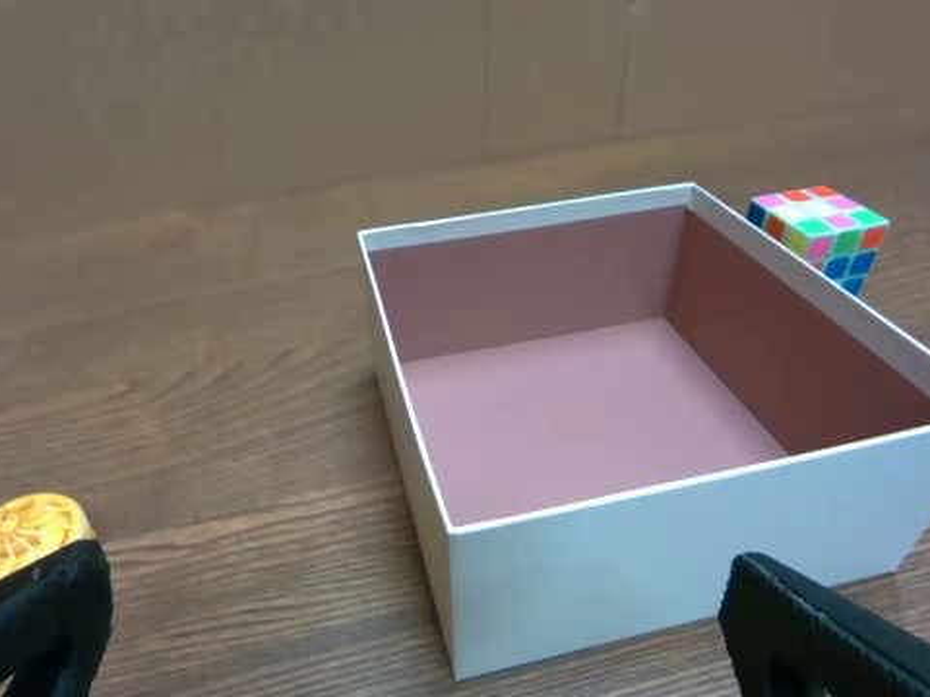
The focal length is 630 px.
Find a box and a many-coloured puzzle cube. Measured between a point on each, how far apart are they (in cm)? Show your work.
Box: at (665, 409), depth ≈ 33.5 cm
Many-coloured puzzle cube: at (826, 225), depth ≈ 37.2 cm
Offset in the image plane ≈ 15.4 cm
Depth offset = 37.2 - 33.5 = 3.7 cm
Straight-line distance = √(offset in the image plane² + depth offset²) = √(15.4² + 3.7²) = 15.8 cm
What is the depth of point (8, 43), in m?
0.458
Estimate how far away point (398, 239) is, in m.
0.319
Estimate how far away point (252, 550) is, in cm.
27.9
